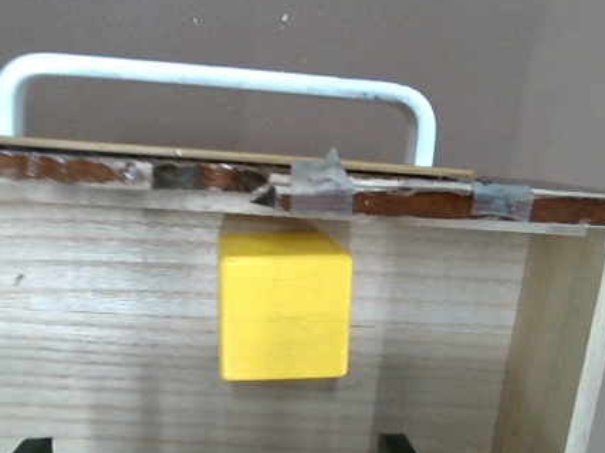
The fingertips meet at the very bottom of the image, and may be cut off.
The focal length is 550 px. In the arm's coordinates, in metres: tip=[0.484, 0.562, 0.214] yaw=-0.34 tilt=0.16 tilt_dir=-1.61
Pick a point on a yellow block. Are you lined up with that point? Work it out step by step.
Yellow block: at (283, 281)
Going straight down, the gripper lands at: (217, 371)
Gap right in the picture ≈ 0.025 m
Gap up in the picture ≈ 0.034 m
Picture right, in the arm's axes = (cos(yaw), sin(yaw)) = (cos(-0.34), sin(-0.34)) = (0.943, -0.333)
Picture up, in the arm's axes = (-sin(yaw), cos(yaw)) = (0.333, 0.943)
Move = gap right * picture right + gap up * picture up = 0.025 * (0.943, -0.333) + 0.034 * (0.333, 0.943) = (0.035, 0.024) m
Target = tip + move = (0.484, 0.562) + (0.035, 0.024) = (0.519, 0.586) m
Distance to move = sqrt(0.035^2 + 0.024^2) = 0.042 m
Lined up (within 0.02 m)? 0.042 >= 0.02, so no
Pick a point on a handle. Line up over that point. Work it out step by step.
Handle: at (9, 101)
Going straight down, the gripper lands at: (217, 371)
Gap right in the picture ≈ -0.072 m
Gap up in the picture ≈ 0.100 m
Picture right, in the arm's axes = (cos(yaw), sin(yaw)) = (cos(-0.34), sin(-0.34)) = (0.943, -0.333)
Picture up, in the arm's axes = (-sin(yaw), cos(yaw)) = (0.333, 0.943)
Move = gap right * picture right + gap up * picture up = -0.072 * (0.943, -0.333) + 0.100 * (0.333, 0.943) = (-0.035, 0.118) m
Target = tip + move = (0.484, 0.562) + (-0.035, 0.118) = (0.449, 0.680) m
Distance to move = sqrt((-0.035)^2 + 0.118^2) = 0.123 m
Lined up before moving (within 0.02 m)? 0.123 >= 0.02, so no
